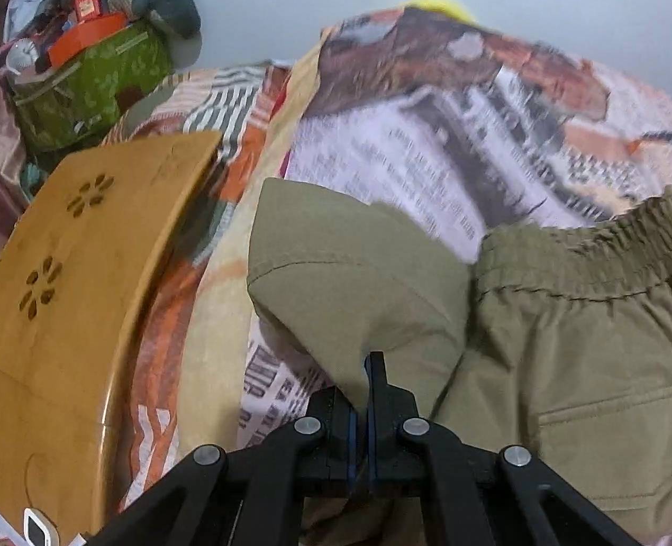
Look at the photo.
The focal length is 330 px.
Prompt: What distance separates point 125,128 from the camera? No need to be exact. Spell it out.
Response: Forty-seven centimetres

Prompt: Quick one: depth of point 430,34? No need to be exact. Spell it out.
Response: Thirty centimetres

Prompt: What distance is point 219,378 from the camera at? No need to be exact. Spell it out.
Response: Seventeen centimetres

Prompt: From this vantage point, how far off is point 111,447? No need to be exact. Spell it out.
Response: Eighteen centimetres

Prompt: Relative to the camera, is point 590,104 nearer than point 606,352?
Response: No

